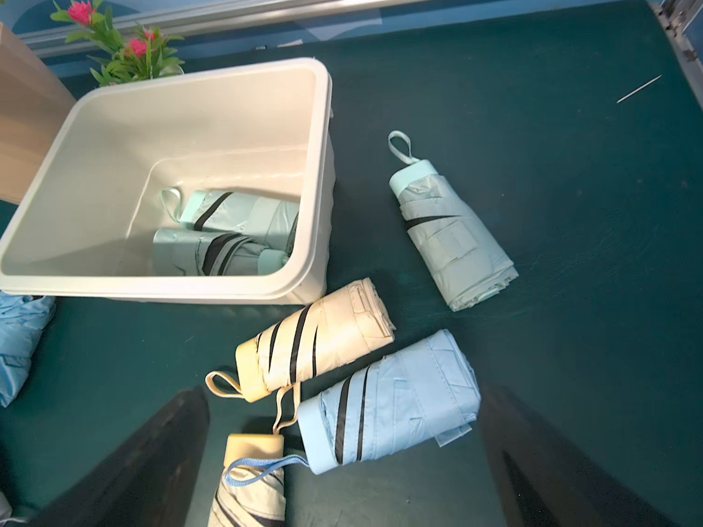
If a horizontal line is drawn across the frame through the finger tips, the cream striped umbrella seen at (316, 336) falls above it.
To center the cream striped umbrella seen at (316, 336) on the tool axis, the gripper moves 2.2 cm left and 12.9 cm down.
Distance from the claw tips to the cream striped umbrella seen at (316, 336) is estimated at 21.5 cm.
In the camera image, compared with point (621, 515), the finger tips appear higher.
